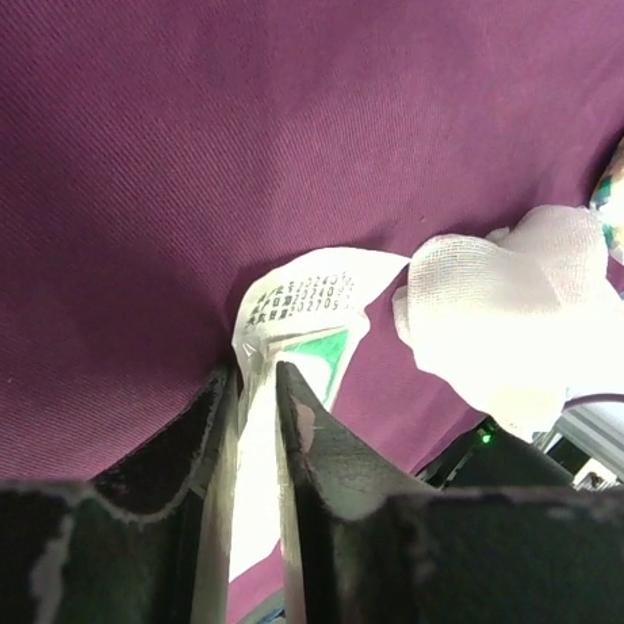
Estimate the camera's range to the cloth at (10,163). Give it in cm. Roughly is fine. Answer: Approximately 8 cm
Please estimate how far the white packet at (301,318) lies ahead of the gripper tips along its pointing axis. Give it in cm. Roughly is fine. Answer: Approximately 1 cm
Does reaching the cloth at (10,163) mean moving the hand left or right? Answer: Left
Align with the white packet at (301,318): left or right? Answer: Right
